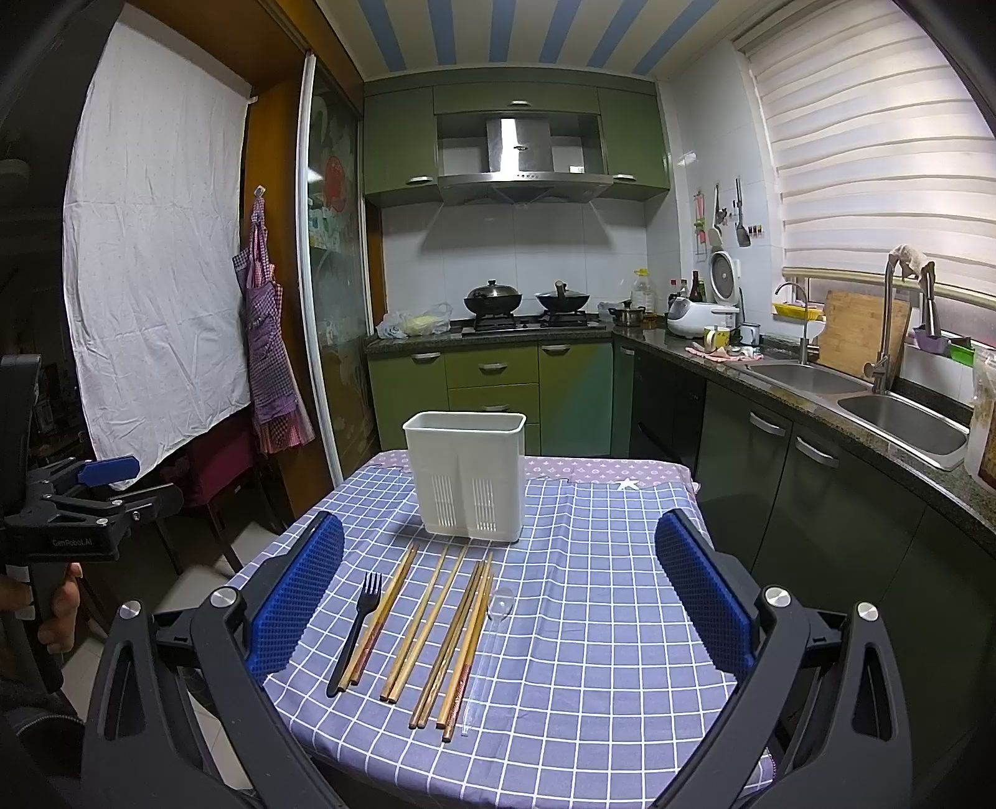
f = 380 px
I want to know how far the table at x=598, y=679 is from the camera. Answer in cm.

27.0 centimetres

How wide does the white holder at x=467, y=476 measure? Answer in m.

0.143 metres

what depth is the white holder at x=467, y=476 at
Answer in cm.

45.9 centimetres

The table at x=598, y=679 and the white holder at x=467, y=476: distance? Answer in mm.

276 millimetres

